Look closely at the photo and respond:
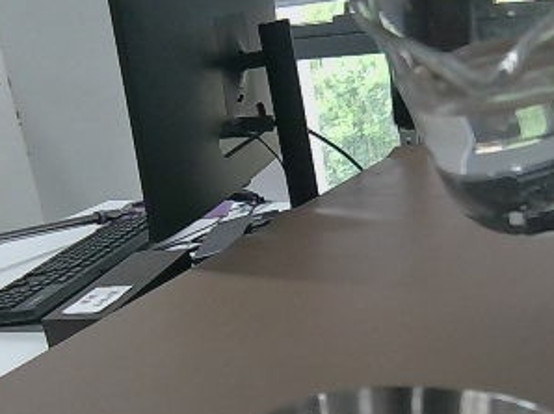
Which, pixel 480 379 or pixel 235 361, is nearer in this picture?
pixel 480 379

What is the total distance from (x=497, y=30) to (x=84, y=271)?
1.143 meters

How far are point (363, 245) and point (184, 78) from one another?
0.285m

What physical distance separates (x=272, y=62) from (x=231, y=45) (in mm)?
63

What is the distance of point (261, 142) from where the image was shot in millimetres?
1233

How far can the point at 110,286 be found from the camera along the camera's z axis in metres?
1.044

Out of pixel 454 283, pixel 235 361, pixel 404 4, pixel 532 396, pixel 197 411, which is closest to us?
pixel 404 4

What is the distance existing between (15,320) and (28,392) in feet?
1.490

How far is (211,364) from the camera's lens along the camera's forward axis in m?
0.686

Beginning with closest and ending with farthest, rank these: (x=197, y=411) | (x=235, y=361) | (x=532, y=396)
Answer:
1. (x=532, y=396)
2. (x=197, y=411)
3. (x=235, y=361)

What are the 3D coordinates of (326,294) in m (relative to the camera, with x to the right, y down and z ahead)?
(0.046, 0.081, 0.798)

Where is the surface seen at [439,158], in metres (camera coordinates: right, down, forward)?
(0.032, -0.009, 0.169)

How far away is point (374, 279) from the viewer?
816 millimetres

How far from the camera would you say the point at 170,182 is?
966 mm

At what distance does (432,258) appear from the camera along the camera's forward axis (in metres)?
0.849

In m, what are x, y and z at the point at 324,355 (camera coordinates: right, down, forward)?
(0.037, 0.117, 0.670)

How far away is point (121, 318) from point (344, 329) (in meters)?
0.232

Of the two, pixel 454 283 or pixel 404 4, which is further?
pixel 454 283

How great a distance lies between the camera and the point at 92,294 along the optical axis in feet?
3.351

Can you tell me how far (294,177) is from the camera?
45.76 inches

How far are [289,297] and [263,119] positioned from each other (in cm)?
45.3

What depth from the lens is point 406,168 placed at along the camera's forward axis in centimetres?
125.3
